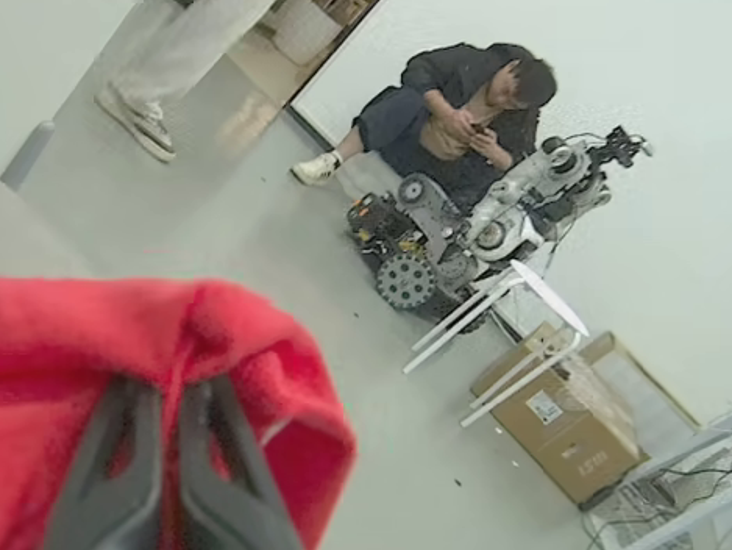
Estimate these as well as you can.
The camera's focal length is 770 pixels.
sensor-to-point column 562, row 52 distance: 357 cm
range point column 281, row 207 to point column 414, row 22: 139 cm
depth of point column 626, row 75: 353 cm
